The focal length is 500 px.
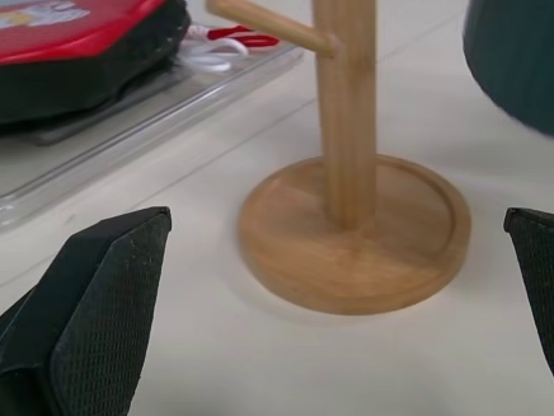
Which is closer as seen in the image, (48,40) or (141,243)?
(141,243)

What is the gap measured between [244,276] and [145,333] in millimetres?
168

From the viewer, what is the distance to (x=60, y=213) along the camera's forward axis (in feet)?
1.039

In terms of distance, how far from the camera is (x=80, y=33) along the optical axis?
1.050ft

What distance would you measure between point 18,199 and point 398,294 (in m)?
0.232

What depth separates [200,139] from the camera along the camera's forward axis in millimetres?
374

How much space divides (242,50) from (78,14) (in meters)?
0.148

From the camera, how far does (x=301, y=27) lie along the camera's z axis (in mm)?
180

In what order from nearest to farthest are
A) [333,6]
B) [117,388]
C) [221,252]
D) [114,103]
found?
[117,388]
[333,6]
[221,252]
[114,103]

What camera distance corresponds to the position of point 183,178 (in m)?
0.333

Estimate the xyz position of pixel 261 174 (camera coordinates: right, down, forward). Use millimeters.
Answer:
(-10, -22, 327)

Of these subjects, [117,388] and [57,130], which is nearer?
[117,388]

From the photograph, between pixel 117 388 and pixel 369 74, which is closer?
pixel 117 388

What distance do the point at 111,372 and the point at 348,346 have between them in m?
0.156

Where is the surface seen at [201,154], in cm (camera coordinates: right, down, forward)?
(-5.3, -3.8, 35.7)

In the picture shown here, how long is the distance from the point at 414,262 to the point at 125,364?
0.599 feet

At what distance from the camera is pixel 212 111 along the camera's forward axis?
0.405 metres

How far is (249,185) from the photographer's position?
12.53 inches

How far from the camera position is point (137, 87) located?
15.33 inches

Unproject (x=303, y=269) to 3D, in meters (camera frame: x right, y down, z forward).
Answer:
(0.013, 0.029, 0.241)

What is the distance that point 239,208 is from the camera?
0.983 ft

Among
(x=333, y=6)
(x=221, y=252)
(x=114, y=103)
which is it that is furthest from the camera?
(x=114, y=103)

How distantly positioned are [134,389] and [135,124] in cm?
31.8
